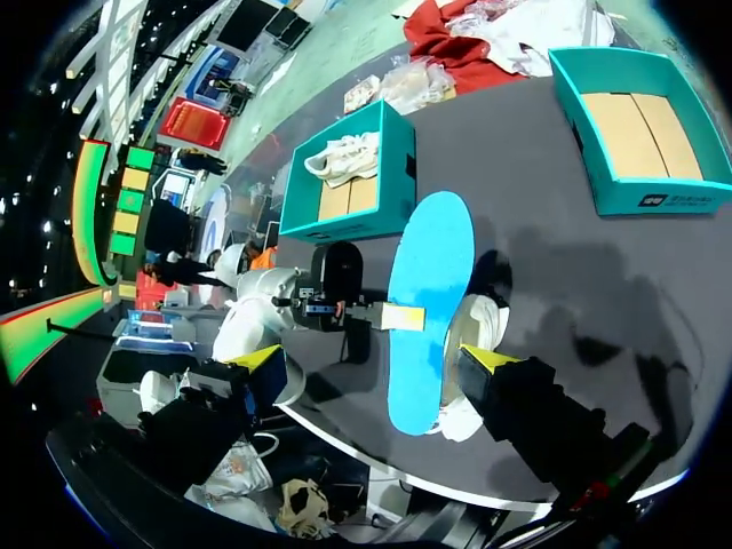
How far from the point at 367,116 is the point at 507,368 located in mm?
623

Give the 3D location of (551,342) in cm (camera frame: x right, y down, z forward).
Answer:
(32.2, 13.8, 32.1)

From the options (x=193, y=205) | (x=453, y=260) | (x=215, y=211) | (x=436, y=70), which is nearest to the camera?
(x=453, y=260)

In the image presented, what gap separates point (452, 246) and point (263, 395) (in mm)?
200

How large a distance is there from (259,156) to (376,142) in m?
3.750

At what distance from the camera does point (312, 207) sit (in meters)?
0.762

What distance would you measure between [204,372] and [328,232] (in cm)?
56.1

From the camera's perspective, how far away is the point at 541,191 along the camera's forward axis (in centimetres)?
36.1

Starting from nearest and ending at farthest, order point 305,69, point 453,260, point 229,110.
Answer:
point 453,260
point 305,69
point 229,110

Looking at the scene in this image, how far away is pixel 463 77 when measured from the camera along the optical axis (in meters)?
1.228

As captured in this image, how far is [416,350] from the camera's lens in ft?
0.740

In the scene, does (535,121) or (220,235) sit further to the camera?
(220,235)

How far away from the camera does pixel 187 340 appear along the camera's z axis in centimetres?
460.3

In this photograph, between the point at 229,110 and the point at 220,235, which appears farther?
the point at 229,110

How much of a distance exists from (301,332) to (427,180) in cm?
60.8

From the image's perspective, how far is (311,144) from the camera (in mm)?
673

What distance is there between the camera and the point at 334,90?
229.5 centimetres

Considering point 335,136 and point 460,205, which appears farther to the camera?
point 335,136

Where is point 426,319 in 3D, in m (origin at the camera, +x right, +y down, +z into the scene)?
(0.055, 0.054, 0.224)

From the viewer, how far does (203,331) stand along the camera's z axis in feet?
14.481

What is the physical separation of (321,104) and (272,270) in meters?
2.811

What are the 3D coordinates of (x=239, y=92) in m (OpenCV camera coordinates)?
(-3.724, -4.951, 4.944)

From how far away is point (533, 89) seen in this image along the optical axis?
35.6cm
